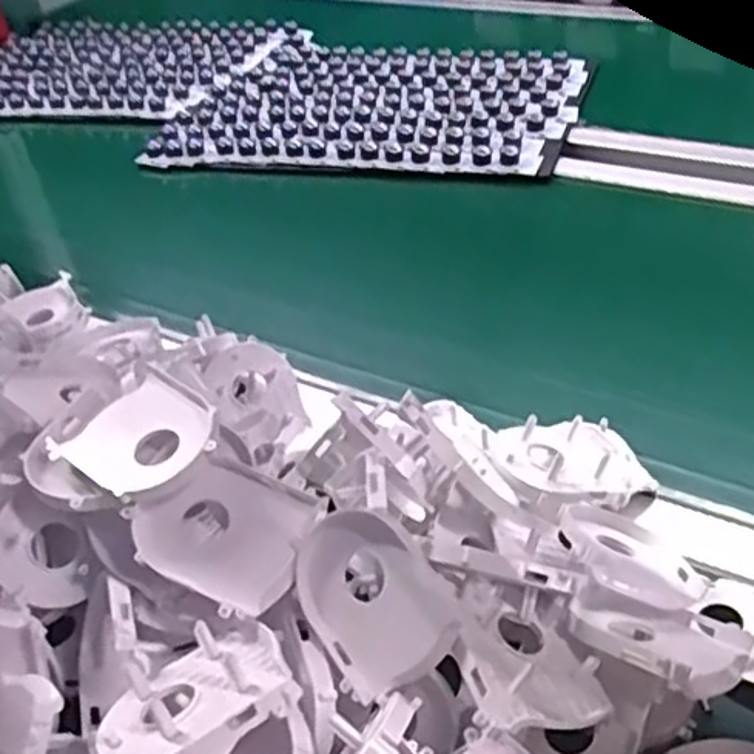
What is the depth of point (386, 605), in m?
0.40
